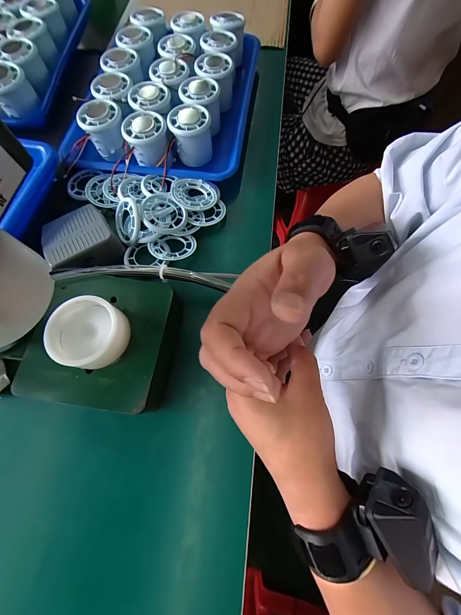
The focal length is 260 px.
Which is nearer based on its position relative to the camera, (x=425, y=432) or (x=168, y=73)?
(x=425, y=432)

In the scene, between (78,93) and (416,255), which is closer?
(416,255)

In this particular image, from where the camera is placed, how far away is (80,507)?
25.9 cm

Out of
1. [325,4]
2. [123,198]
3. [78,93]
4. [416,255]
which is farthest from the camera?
[78,93]

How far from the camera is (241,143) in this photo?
371 millimetres

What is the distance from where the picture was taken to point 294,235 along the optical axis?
8.85 inches

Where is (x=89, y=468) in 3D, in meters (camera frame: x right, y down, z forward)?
(-0.135, 0.153, 0.264)

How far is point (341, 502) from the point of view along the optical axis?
175mm

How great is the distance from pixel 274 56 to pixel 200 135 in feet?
1.04

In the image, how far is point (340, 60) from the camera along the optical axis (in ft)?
1.67

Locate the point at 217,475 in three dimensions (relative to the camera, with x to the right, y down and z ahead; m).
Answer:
(-0.012, 0.160, 0.259)

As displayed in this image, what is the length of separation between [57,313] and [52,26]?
1.601ft

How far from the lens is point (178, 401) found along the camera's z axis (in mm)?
278

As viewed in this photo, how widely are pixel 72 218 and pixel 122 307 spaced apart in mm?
150

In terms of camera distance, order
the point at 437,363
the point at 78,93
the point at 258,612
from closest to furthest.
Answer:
the point at 437,363 → the point at 78,93 → the point at 258,612

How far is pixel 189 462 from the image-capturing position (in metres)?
0.26

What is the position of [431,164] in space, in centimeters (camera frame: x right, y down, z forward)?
(19.3, -13.9, 23.5)

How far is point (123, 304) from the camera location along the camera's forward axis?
10.40 inches

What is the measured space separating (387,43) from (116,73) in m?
0.49

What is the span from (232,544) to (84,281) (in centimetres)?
28.3

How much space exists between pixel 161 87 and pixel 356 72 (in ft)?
1.40

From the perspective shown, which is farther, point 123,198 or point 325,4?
point 325,4

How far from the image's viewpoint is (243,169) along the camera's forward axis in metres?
0.39
